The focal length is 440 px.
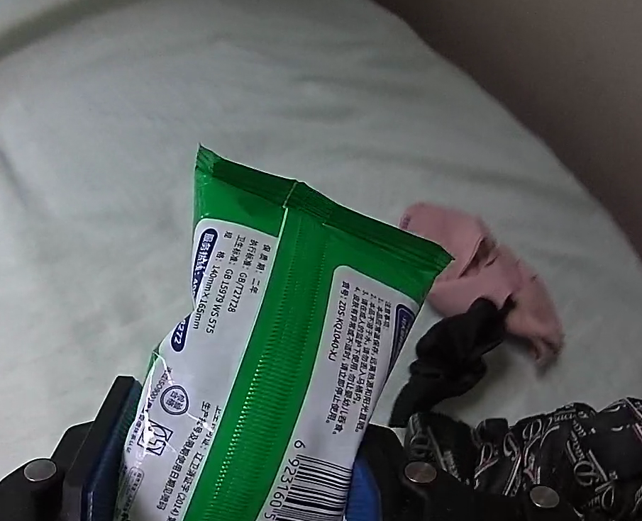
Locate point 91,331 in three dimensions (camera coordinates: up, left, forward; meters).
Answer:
(-0.038, 0.122, 0.210)

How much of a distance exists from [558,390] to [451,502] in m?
0.21

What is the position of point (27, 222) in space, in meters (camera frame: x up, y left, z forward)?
(0.027, 0.184, 0.231)

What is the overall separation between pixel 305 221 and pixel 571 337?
232mm

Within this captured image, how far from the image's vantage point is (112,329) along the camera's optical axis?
0.21m

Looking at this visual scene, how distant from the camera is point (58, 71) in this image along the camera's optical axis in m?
0.29

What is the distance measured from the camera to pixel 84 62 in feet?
0.97

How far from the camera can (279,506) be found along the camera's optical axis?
80mm

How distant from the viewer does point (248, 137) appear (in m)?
0.28

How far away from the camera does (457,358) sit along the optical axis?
0.21 meters

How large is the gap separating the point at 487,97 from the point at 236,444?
1.174 ft

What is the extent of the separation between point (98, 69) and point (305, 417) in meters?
0.33

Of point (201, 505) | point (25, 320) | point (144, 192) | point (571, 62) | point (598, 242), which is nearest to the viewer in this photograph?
point (201, 505)

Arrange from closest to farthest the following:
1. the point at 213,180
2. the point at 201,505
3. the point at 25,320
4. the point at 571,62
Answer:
1. the point at 201,505
2. the point at 213,180
3. the point at 25,320
4. the point at 571,62

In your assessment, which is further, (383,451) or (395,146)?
(395,146)

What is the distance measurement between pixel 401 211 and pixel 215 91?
0.521 feet

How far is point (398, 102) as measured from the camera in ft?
1.05

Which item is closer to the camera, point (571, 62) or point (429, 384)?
point (429, 384)

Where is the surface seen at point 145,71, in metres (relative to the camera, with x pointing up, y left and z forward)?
(0.151, 0.130, 0.300)

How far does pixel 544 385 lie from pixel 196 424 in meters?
0.23

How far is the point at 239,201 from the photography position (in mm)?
100

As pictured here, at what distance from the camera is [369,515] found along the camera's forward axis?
7.5cm
